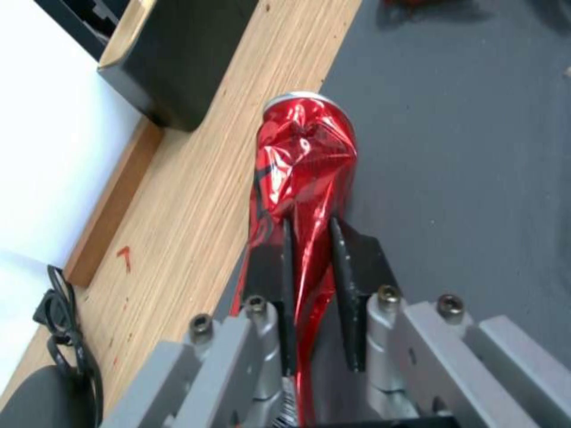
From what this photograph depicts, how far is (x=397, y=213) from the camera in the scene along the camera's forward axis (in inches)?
6.17

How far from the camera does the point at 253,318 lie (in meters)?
0.094

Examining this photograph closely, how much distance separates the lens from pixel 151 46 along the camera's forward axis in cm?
26.0

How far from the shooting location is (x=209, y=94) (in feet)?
1.000

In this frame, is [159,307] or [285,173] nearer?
[285,173]

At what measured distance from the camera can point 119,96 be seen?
33.3 cm

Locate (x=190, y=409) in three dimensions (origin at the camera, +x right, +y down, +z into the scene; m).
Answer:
(-0.021, 0.032, 0.064)

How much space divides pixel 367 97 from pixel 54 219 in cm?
35.1

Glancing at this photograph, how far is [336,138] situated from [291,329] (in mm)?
73

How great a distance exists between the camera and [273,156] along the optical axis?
0.468 feet

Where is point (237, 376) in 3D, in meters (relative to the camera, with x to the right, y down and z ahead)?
(-0.012, 0.031, 0.075)

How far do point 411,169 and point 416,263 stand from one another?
0.041 m

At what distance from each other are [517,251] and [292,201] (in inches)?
3.87

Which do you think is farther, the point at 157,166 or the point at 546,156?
the point at 157,166

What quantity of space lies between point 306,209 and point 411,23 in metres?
0.134

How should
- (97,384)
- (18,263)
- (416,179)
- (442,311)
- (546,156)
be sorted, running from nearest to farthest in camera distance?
(442,311) < (546,156) < (416,179) < (97,384) < (18,263)

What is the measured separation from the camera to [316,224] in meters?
0.131

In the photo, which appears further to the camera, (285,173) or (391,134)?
(391,134)

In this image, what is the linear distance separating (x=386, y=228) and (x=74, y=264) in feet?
1.078

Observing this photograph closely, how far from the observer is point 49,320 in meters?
0.308

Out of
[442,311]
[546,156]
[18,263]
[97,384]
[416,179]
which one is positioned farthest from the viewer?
[18,263]

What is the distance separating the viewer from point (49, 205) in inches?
12.74

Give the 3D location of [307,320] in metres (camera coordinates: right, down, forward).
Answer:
(0.010, 0.035, 0.128)
